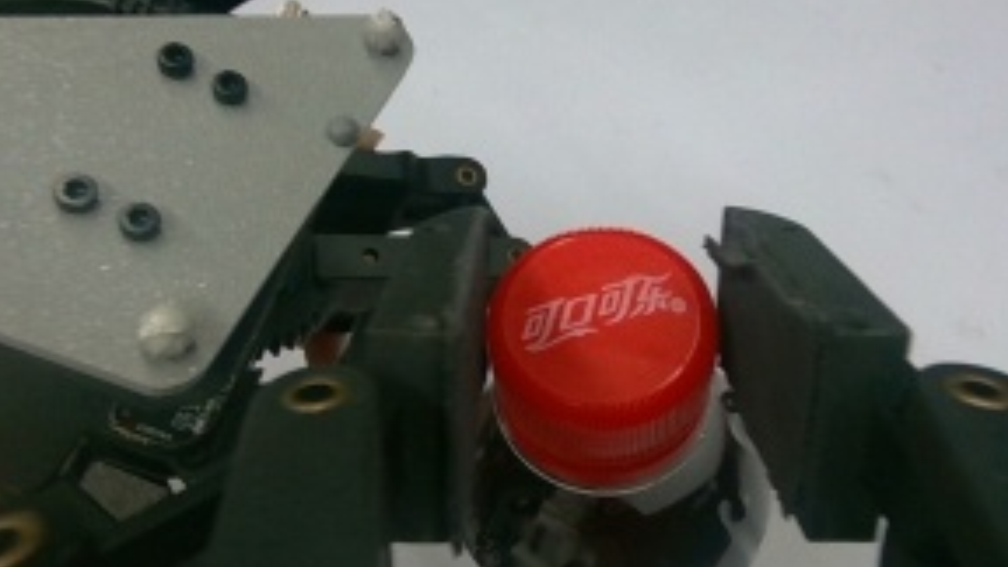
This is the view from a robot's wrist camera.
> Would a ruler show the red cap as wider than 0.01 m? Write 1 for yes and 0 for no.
1
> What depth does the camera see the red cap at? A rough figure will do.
0.09 m
